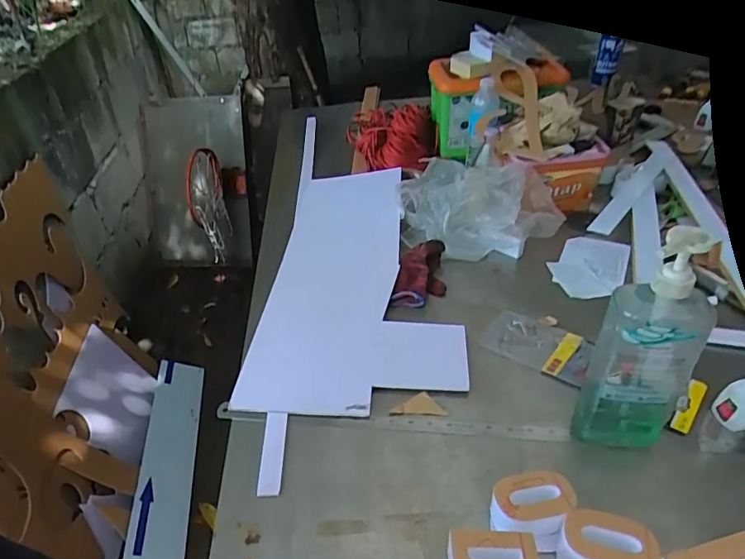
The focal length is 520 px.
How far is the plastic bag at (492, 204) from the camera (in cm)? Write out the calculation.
Edge pixels: (402, 208), (565, 217)
Real size ~ 31.4 cm
Apparent size = sqrt((565 - 402)**2 + (217 - 208)**2) = 163 px
Distance from the camera = focal length * real size / apparent size = 520 * 31.4 / 163 = 100.2 cm
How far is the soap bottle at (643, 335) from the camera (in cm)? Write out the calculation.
Edge pixels: (691, 225), (617, 447)
Real size ~ 25.8 cm
Apparent size = sqrt((691 - 617)**2 + (447 - 225)**2) = 234 px
Distance from the camera = focal length * real size / apparent size = 520 * 25.8 / 234 = 57.3 cm
